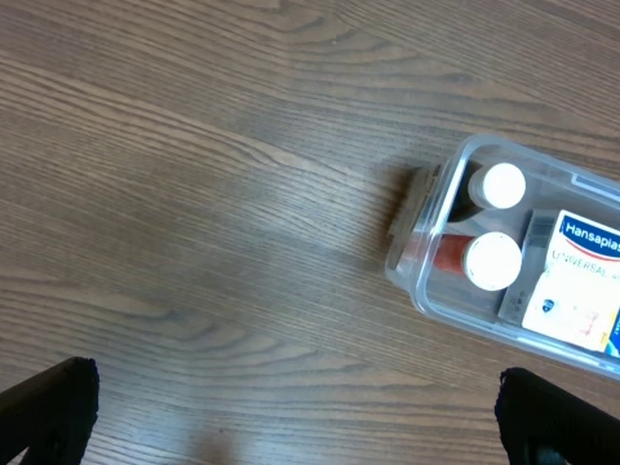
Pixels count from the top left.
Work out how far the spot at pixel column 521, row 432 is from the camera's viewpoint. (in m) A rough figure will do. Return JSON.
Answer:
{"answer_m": 0.09}
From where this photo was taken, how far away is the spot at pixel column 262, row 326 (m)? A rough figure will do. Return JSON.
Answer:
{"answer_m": 0.37}
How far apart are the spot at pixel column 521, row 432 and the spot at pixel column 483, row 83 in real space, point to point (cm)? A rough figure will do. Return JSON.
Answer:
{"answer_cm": 37}
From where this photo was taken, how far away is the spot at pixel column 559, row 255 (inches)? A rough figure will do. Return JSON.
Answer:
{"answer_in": 14}
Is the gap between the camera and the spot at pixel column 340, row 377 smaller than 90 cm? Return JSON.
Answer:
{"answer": true}
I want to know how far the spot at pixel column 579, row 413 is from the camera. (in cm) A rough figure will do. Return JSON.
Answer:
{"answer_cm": 7}
